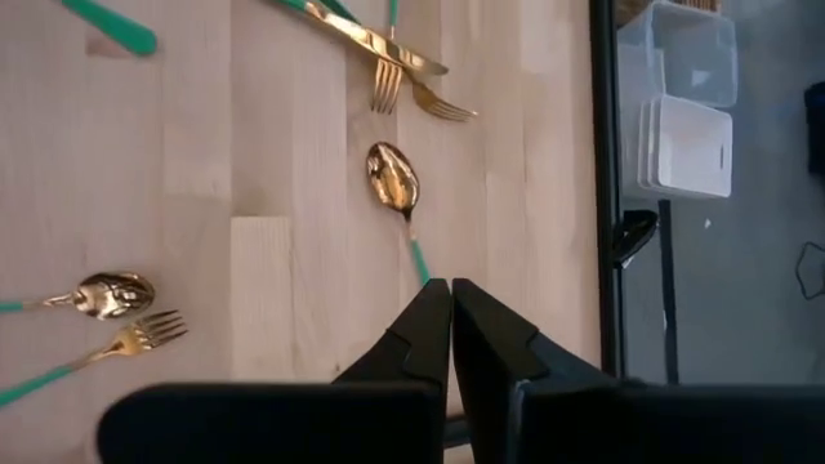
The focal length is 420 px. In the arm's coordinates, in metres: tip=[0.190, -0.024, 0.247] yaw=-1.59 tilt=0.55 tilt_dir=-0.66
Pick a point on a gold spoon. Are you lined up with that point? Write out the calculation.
Gold spoon: at (392, 179)
Where the gripper would land: (317, 273)
Offset right in the image ≈ 0.062 m
Offset up in the image ≈ 0.083 m
Image right, in the arm's axes = (cos(yaw), sin(yaw)) = (cos(-1.59), sin(-1.59)) = (-0.019, -1.000)
Image up, in the arm's axes = (-sin(yaw), cos(yaw)) = (1.000, -0.019)
Move = offset right * image right + offset up * image up = 0.062 * (-0.019, -1.000) + 0.083 * (1.000, -0.019) = (0.082, -0.064) m
New position = tip + move = (0.190, -0.024) + (0.082, -0.064) = (0.272, -0.088) m
Distance to move = sqrt(0.082^2 + (-0.064)^2) = 0.104 m
Lined up (within 0.02 m)? 0.104 >= 0.02, so no
